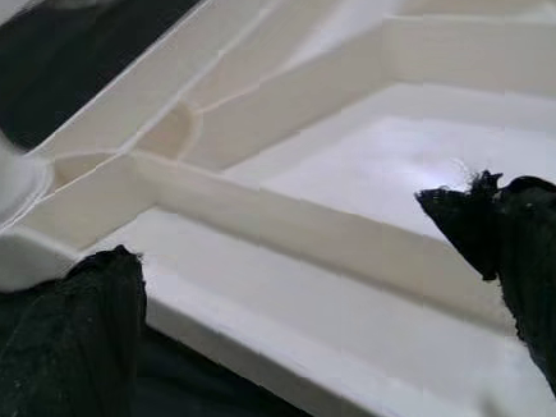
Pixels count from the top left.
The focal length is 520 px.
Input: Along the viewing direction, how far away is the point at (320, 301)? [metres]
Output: 0.18 m
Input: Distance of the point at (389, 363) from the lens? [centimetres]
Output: 16 cm
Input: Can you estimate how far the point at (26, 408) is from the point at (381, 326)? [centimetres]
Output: 13 cm
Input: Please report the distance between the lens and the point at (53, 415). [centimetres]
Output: 6 cm
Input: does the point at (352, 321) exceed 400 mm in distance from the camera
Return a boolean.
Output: false
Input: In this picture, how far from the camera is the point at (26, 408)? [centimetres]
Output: 6 cm
